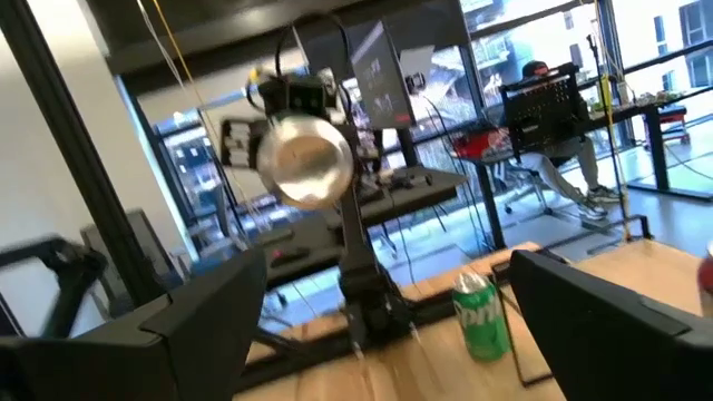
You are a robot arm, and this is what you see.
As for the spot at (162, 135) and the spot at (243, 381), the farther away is the spot at (162, 135).
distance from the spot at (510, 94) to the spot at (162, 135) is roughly 10.0 ft
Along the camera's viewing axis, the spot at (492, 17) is 11.4 ft out.
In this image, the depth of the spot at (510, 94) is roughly 7.2 ft.
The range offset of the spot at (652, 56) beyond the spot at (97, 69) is 1.8 ft.
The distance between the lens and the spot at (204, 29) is 10.5 ft.
